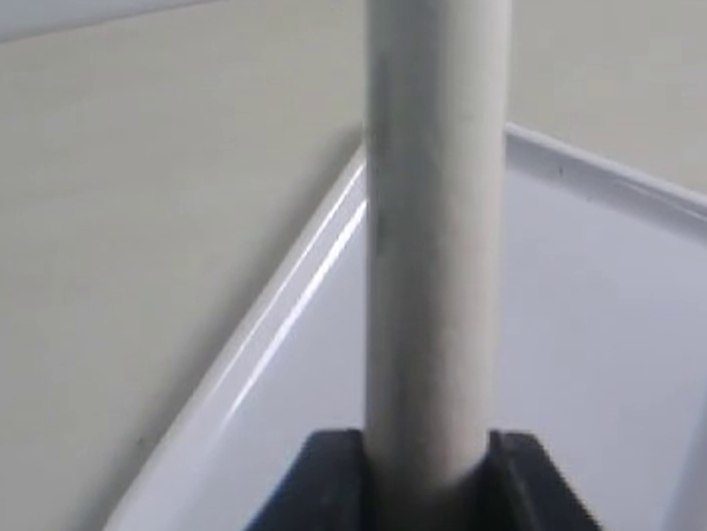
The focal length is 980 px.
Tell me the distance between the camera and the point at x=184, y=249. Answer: 42.6cm.
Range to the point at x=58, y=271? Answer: 42.1cm.
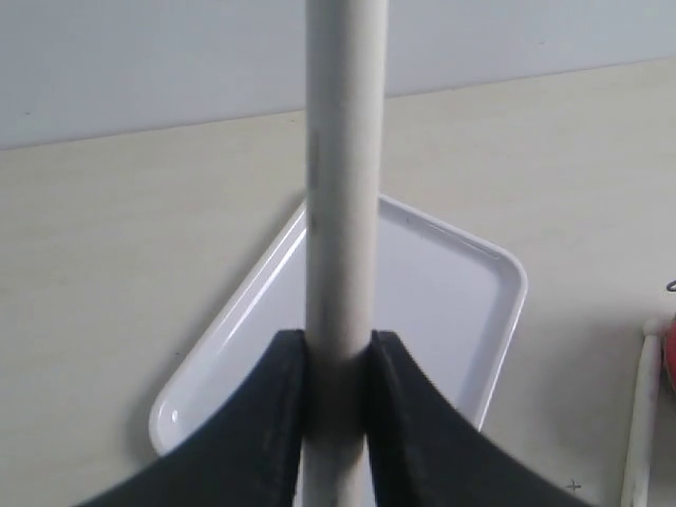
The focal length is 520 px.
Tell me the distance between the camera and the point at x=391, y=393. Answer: 8.8cm.
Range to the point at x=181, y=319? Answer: 38.6cm.
